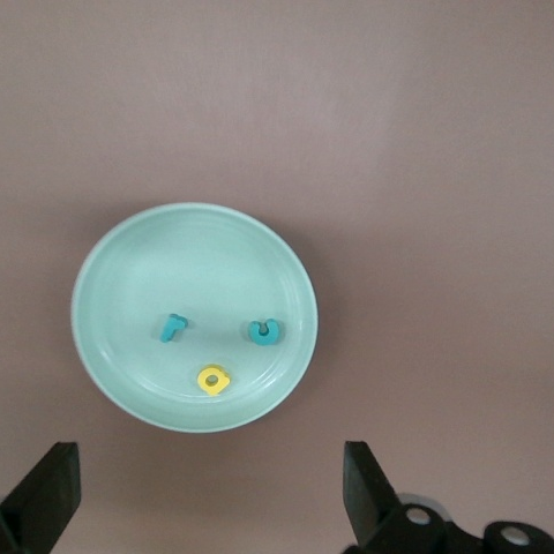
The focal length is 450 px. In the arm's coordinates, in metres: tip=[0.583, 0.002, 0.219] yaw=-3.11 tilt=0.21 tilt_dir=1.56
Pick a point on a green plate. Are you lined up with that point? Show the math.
Green plate: at (206, 264)
Going straight down, the gripper lands at: (230, 279)
Offset right in the image ≈ -0.021 m
Offset up in the image ≈ 0.013 m
Image right, in the arm's axes = (cos(yaw), sin(yaw)) = (cos(-3.11), sin(-3.11)) = (-1.000, -0.032)
Image up, in the arm's axes = (-sin(yaw), cos(yaw)) = (0.032, -1.000)
Move = offset right × image right + offset up × image up = -0.021 × (-1.000, -0.032) + 0.013 × (0.032, -1.000) = (0.021, -0.012) m
Target = tip + move = (0.583, 0.002) + (0.021, -0.012) = (0.604, -0.010) m
Distance to move = √(0.021² + (-0.012)²) = 0.024 m
Lined up (within 0.02 m)? 0.024 ≥ 0.02, so no
